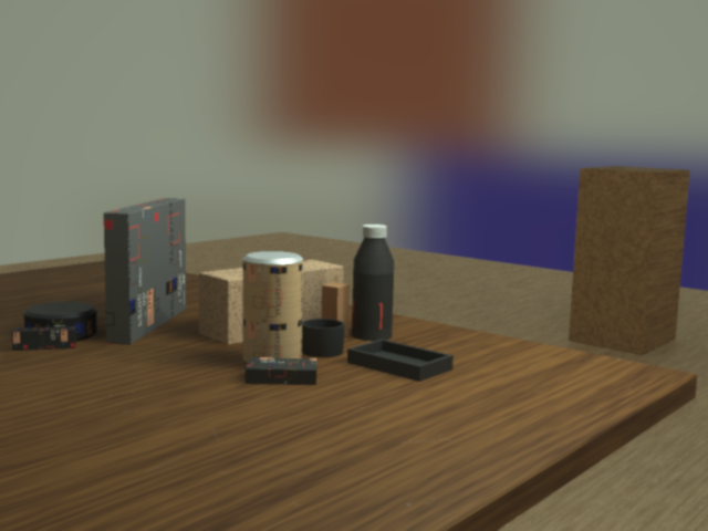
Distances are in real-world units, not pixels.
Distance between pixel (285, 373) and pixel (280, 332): 6 centimetres
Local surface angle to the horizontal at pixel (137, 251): 90°
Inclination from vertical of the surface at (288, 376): 0°
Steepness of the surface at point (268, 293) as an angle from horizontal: 90°
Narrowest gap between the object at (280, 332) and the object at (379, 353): 5 centimetres
